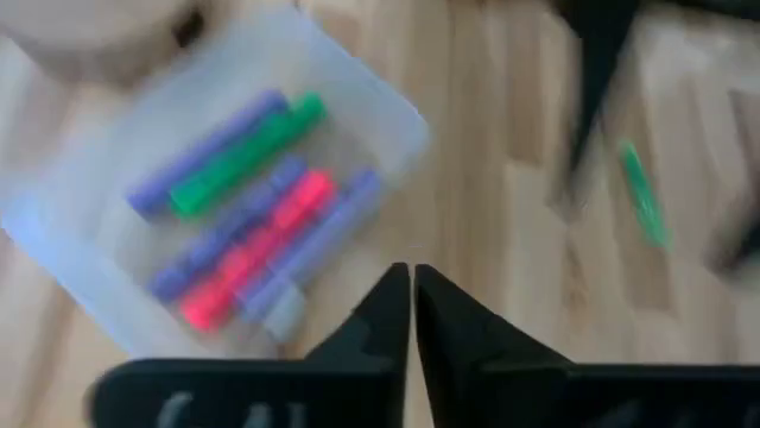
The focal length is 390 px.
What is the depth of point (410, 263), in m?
0.25
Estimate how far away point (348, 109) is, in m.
0.28
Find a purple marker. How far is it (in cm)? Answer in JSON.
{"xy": [149, 196], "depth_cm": 21.9}
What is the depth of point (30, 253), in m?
0.22
